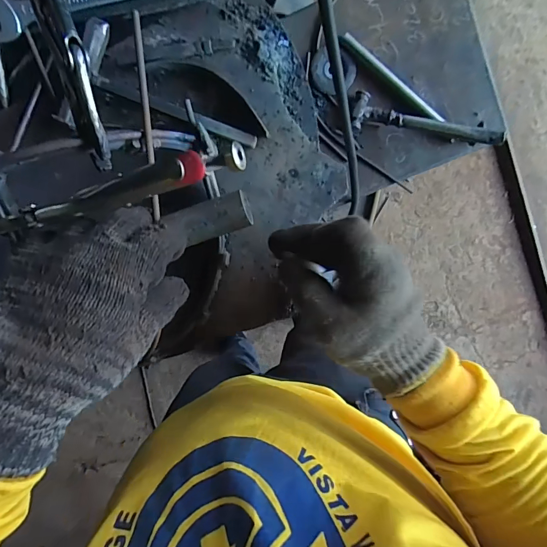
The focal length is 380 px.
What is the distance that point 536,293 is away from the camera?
3.854 ft

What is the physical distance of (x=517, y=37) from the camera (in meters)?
1.064

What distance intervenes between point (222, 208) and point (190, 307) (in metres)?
0.109

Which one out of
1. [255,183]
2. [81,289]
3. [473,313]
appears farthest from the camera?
[473,313]

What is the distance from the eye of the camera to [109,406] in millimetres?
1318

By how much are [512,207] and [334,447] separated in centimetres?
113.2

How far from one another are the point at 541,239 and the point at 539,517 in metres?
1.151

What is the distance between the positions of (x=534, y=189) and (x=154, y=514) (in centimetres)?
131.0

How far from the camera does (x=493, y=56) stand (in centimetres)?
104.6

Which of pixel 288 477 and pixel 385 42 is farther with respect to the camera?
pixel 385 42

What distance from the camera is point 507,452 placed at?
0.263 m

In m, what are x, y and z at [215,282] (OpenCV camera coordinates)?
(-0.056, 0.009, 0.372)

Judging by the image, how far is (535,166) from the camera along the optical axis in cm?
113.4

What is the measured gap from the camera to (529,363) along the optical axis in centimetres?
122.4

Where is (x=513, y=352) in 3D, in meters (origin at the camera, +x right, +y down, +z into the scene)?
(0.771, 0.254, 1.225)

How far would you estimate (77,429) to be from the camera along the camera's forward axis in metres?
1.259

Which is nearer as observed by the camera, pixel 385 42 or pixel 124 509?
pixel 124 509

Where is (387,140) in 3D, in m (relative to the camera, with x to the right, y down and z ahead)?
(0.194, -0.227, 0.648)

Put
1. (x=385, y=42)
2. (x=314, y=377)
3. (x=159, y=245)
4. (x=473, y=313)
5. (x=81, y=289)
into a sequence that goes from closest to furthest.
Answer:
(x=81, y=289)
(x=159, y=245)
(x=314, y=377)
(x=385, y=42)
(x=473, y=313)

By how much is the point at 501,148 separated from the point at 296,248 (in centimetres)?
109.9

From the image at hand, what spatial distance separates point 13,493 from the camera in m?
0.205

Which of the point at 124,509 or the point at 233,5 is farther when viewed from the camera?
the point at 233,5

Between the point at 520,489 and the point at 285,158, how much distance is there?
314 millimetres
